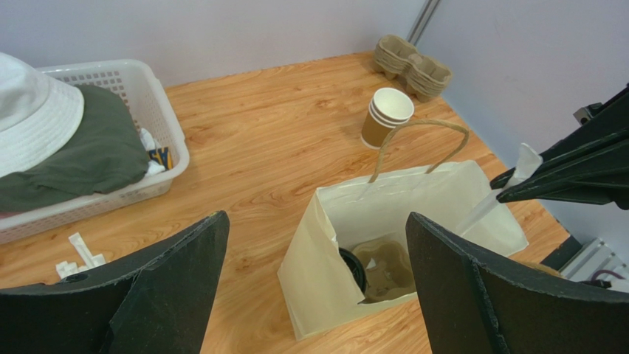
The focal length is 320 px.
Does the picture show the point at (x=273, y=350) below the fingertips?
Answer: Yes.
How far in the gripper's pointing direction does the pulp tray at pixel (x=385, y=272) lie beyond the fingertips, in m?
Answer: Roughly 0.145 metres.
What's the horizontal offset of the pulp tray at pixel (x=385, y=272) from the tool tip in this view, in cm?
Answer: Roughly 11.2 centimetres to the right for the pulp tray at pixel (x=385, y=272).
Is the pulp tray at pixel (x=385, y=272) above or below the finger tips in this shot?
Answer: In the shot, the pulp tray at pixel (x=385, y=272) is below the finger tips.
